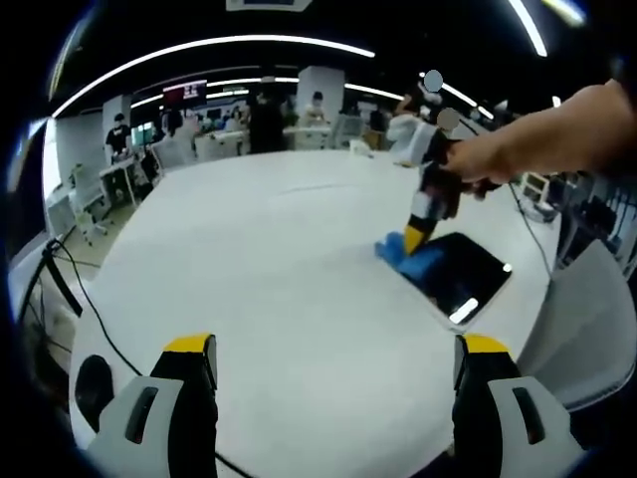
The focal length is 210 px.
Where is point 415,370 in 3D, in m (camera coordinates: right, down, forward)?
(0.086, 0.127, 0.170)

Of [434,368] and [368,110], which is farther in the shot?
[368,110]

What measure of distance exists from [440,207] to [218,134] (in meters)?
3.027

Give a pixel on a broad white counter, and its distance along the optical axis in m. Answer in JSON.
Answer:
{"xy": [270, 269], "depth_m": 0.289}

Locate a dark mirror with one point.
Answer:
(461, 274)

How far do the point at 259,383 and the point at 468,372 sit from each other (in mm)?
170

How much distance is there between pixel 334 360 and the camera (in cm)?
18.3

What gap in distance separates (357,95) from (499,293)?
193.78 inches

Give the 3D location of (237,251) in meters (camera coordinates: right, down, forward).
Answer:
(-0.148, 0.013, 0.318)

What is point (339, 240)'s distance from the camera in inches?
14.20

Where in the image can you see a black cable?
(92, 306)

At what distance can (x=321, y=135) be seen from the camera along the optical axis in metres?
2.621

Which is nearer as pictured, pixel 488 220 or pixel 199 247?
pixel 199 247

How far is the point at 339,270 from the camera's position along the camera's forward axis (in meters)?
0.297

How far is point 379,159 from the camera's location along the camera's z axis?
1.038 meters

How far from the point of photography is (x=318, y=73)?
11.214ft

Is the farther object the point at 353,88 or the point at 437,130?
the point at 353,88

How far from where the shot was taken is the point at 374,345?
199mm

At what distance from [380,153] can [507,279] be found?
113.1cm

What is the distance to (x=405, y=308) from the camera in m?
0.241
